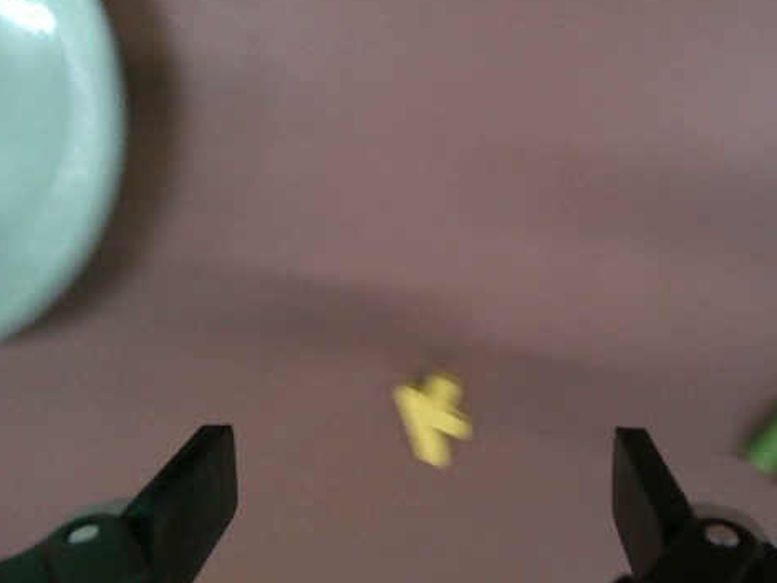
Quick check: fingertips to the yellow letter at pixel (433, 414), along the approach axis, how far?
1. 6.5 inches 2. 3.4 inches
2. 3.4 inches
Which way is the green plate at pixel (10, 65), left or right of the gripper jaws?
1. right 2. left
2. left
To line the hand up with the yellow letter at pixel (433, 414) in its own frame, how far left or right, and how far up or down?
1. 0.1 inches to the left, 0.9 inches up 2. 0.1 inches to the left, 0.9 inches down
2. 0.1 inches to the left, 0.9 inches down
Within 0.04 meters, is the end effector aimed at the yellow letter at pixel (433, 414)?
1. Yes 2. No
1. Yes
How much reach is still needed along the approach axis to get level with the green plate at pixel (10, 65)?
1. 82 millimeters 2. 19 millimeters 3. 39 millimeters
1. 82 millimeters
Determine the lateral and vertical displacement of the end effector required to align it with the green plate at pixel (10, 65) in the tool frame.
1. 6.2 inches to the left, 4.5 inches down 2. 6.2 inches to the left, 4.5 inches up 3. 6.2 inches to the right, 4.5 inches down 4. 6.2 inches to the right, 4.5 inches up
2. 6.2 inches to the left, 4.5 inches up
